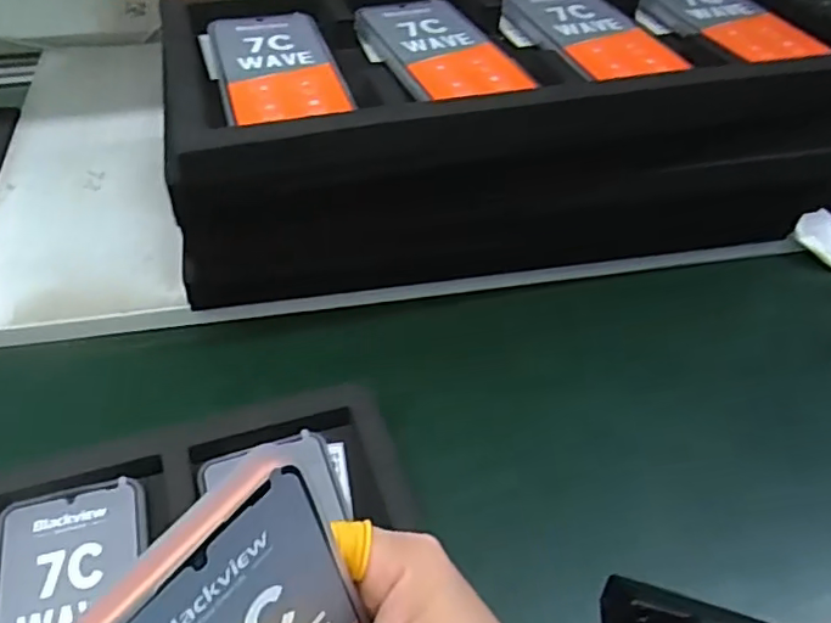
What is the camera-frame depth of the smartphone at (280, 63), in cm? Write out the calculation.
Opposite edges: (217, 77), (335, 61)
Real span across the line of sight ≈ 8.0 cm
Span in the image = √((335 − 217)² + (77 − 61)²) = 119 px
Focal length ≈ 680 px
Distance = focal length × real span ÷ span in the image = 680 × 8.0 ÷ 119 = 45.7 cm
